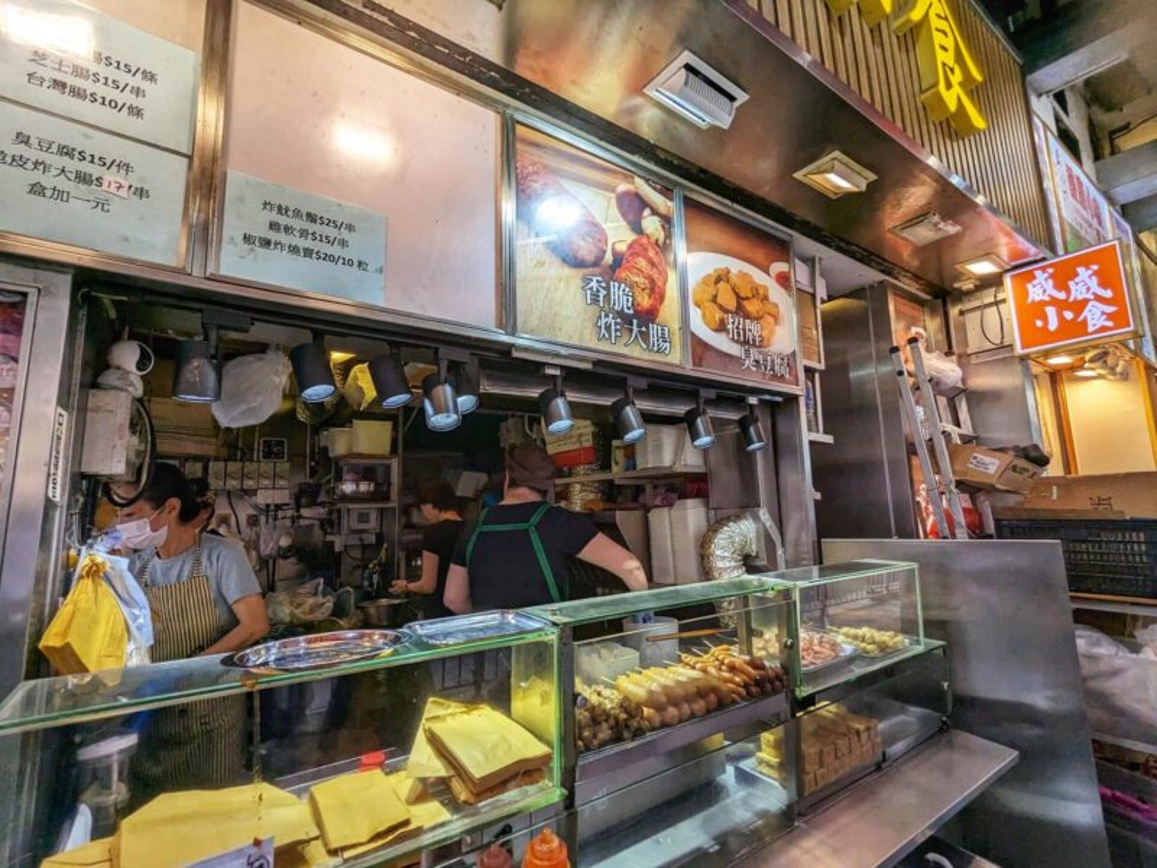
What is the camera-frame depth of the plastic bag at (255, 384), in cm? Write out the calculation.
Opposite edges: (282, 351), (220, 426)
Actual span parallel to the image plane ≈ 32.2 cm
Span in the image = sqrt((282 - 220)^2 + (426 - 351)^2) = 97 px
Focal length ≈ 510 px
Distance from the camera = focal length * actual span / span in the image = 510 * 32.2 / 97 = 169.3 cm
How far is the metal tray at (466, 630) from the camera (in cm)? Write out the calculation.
Opposite edges: (409, 637), (541, 618)
Actual span parallel to the image plane ≈ 33.4 cm
Span in the image = sqrt((541 - 409)^2 + (637 - 618)^2) = 133 px
Distance from the camera = focal length * actual span / span in the image = 510 * 33.4 / 133 = 128.1 cm
